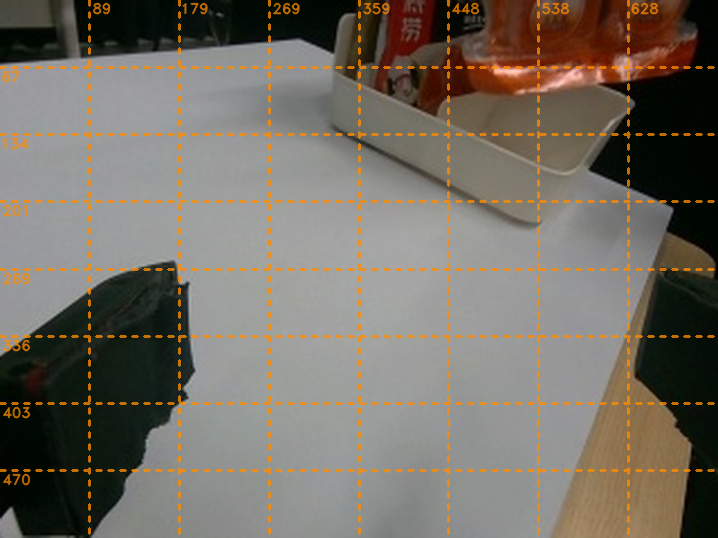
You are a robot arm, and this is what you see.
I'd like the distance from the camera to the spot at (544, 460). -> Approx. 0.214 m.
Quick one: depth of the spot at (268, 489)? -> Approx. 0.177 m.
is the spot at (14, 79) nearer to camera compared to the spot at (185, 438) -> Nope.
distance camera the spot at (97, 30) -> Approx. 2.107 m.
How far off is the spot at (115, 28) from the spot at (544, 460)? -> Approx. 2.536 m.
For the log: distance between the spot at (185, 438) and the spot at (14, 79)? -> Approx. 0.354 m.
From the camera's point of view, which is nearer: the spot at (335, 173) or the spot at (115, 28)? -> The spot at (335, 173).
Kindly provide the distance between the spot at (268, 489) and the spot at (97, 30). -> Approx. 2.483 m.
